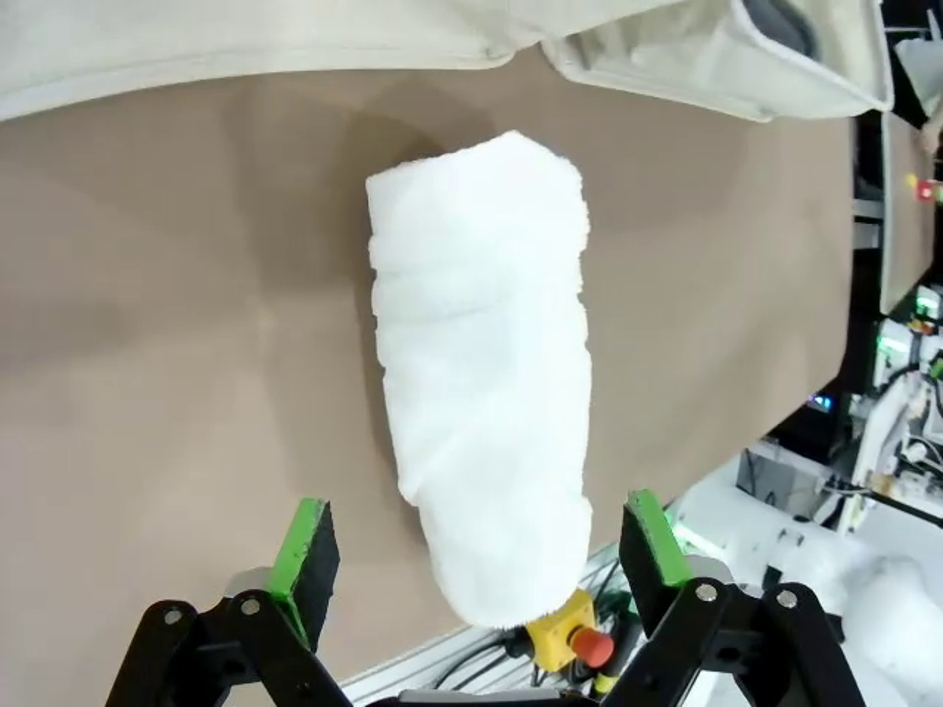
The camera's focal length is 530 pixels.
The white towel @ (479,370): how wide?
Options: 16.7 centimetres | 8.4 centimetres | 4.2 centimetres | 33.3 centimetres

8.4 centimetres

